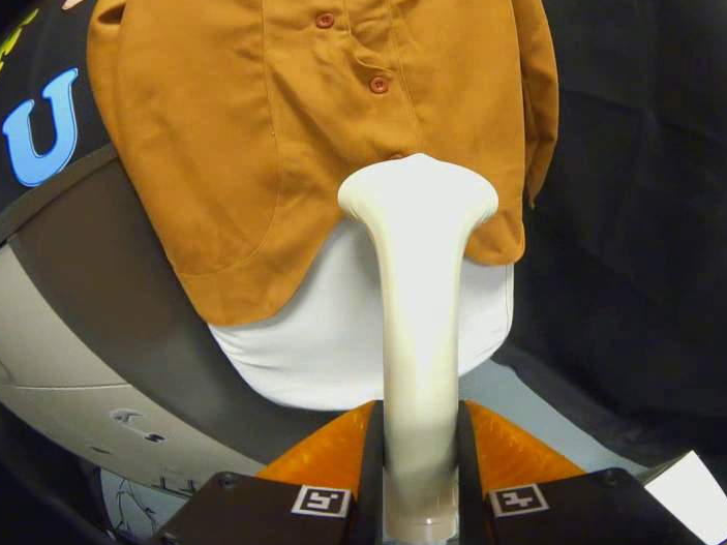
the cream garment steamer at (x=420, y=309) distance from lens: 5.2 in.
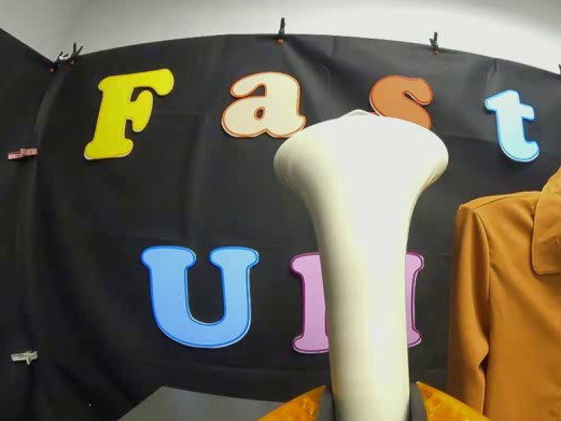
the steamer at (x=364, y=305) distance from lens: 4.7 in.
